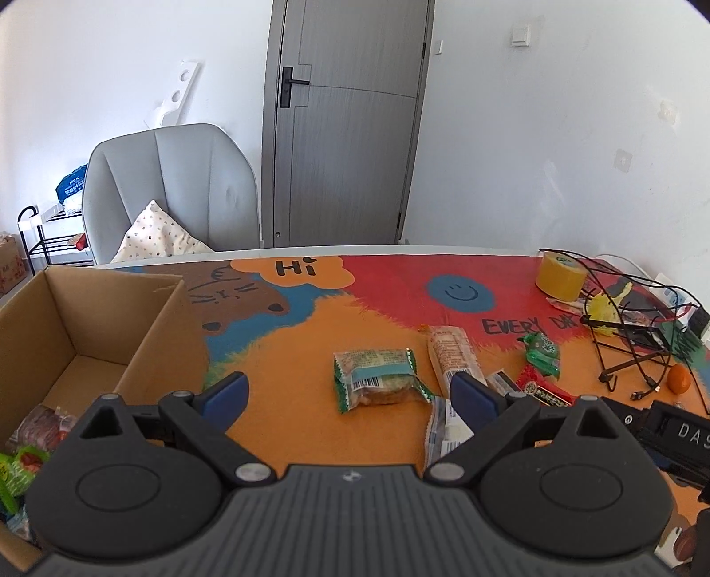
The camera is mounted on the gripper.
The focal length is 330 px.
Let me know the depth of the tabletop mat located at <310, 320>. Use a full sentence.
The range from the camera to the tabletop mat located at <310, 320> is 0.332 metres.
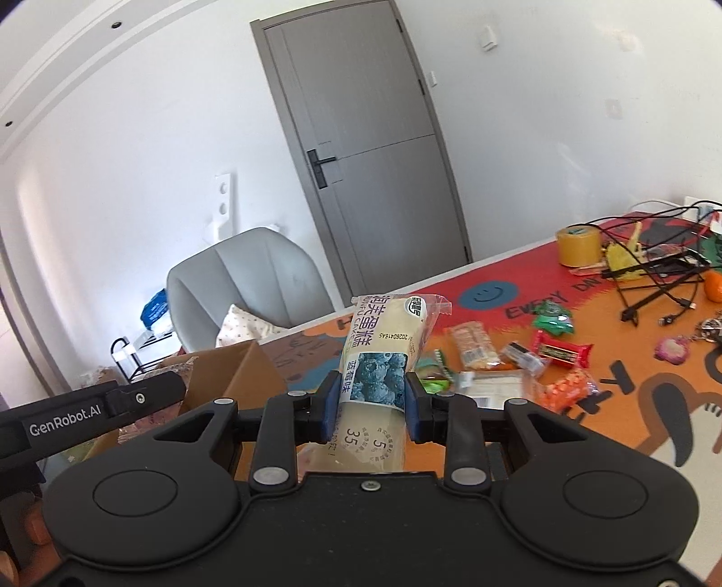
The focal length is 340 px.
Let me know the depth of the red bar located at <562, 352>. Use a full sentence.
The range from the camera to the red bar located at <562, 352> is 0.285 metres.
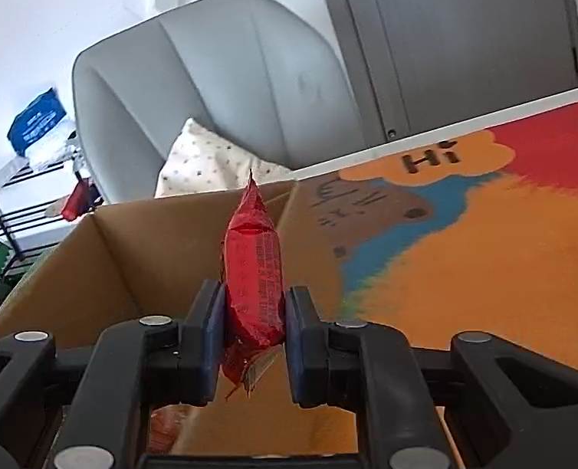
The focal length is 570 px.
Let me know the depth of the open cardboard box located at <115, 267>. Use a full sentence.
The range from the camera to the open cardboard box located at <115, 267> is 0.379 metres.
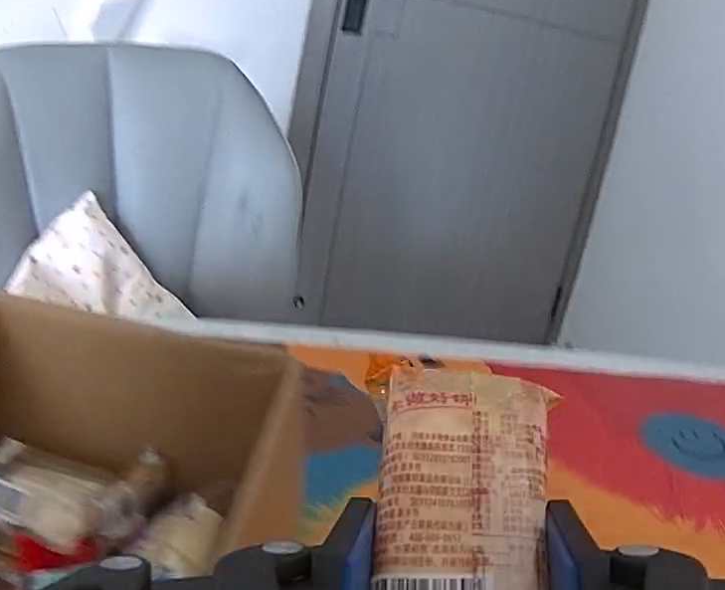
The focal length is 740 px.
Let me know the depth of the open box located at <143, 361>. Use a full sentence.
The range from the camera to the open box located at <143, 361> is 0.302 metres.
